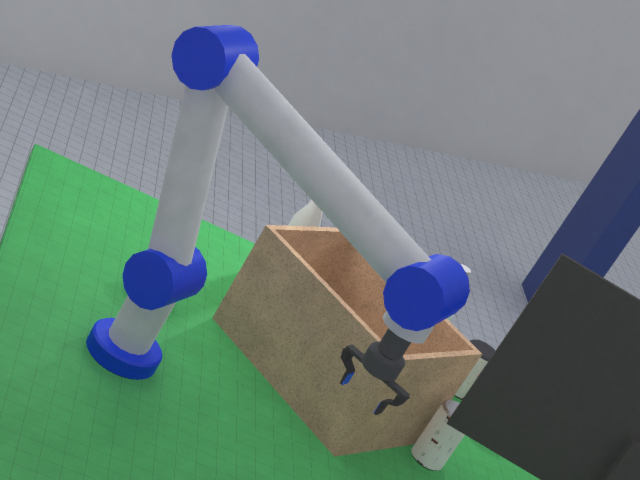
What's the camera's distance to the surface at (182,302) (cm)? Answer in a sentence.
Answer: The depth is 271cm.
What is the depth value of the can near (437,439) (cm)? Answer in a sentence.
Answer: It's 262cm away.
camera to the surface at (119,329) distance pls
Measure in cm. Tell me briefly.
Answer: Roughly 240cm.
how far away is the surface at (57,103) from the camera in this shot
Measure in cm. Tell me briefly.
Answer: Roughly 497cm from the viewpoint.
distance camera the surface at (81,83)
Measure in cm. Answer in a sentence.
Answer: It's 522cm away.
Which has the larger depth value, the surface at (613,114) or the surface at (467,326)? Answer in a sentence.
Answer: The more distant is the surface at (613,114).
